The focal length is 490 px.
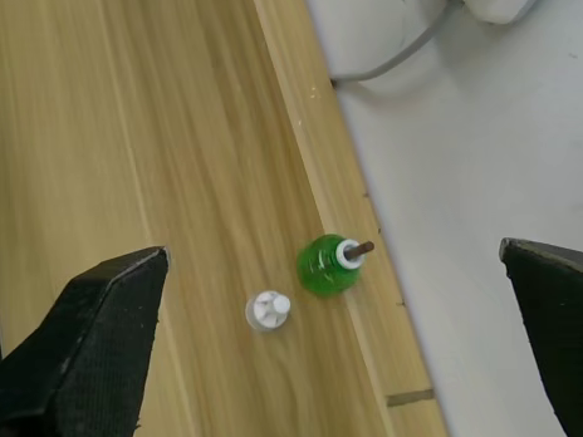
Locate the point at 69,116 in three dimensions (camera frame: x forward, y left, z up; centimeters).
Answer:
(35.5, 15.9, 7.3)

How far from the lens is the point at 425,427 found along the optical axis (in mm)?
394

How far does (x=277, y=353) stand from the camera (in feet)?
1.179

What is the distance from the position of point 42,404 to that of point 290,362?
31.5cm

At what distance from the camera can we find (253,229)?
38.4cm

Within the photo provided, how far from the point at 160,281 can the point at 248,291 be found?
26.9cm

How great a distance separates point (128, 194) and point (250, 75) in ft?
0.508

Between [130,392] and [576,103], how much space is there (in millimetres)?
320

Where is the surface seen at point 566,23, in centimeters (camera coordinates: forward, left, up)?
(29.9, -16.9, 12.0)

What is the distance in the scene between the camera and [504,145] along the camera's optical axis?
35.7 centimetres

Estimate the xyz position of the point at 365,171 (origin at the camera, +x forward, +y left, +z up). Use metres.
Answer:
(0.484, -0.071, 0.046)

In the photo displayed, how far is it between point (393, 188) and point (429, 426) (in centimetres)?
20.7

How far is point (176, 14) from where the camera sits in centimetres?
42.0

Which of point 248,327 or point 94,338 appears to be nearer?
point 94,338

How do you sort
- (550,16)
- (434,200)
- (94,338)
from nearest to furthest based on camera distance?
(94,338), (550,16), (434,200)

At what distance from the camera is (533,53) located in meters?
0.321

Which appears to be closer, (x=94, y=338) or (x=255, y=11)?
(x=94, y=338)

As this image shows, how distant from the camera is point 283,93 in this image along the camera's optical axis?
1.445ft

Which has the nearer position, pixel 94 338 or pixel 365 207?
pixel 94 338

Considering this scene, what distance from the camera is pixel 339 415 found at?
363 mm

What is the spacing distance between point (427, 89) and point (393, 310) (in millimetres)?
189

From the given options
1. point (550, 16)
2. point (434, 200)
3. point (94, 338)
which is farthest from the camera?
point (434, 200)

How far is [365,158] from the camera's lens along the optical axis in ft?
1.590
